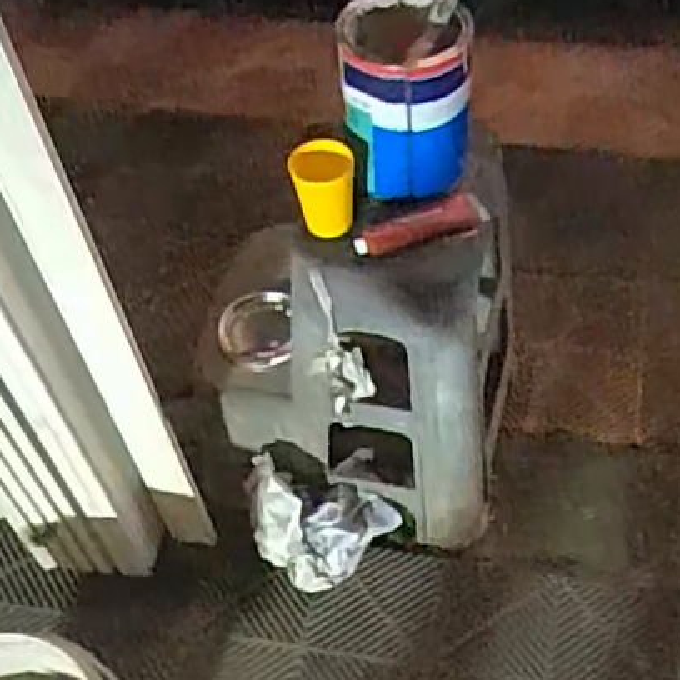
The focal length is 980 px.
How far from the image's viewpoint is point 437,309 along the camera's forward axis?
1316mm

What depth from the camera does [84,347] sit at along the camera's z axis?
124.8cm

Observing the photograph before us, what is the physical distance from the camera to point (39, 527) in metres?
1.53

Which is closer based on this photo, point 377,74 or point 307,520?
point 377,74

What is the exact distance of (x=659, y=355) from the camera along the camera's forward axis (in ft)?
6.26

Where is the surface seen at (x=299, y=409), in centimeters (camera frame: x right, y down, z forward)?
(-6.0, 10.8, 150.3)

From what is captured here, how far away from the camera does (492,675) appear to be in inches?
58.93

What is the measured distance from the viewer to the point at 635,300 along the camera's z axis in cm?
190.9

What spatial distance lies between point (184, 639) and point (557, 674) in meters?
0.64

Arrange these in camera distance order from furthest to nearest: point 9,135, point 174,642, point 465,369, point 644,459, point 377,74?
point 644,459 > point 174,642 > point 465,369 > point 377,74 > point 9,135

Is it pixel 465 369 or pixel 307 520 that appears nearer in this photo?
pixel 465 369

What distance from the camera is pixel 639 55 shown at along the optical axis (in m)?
2.54

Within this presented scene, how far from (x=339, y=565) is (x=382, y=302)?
0.47 m

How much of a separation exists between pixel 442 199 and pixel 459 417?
31.8cm

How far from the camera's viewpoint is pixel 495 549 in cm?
164.7

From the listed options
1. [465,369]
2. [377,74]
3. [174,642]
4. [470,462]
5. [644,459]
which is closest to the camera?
[377,74]

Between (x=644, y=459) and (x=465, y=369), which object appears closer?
(x=465, y=369)

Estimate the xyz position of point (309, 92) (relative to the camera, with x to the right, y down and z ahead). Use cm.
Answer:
(-5.6, -48.8, 204.9)

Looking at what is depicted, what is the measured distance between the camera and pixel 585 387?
1.89 meters

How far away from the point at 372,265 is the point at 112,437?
42.3 cm

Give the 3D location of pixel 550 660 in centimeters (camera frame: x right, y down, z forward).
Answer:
(34.4, 52.2, 153.2)

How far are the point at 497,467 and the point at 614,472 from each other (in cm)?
28.2

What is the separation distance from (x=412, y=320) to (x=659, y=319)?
0.79 m
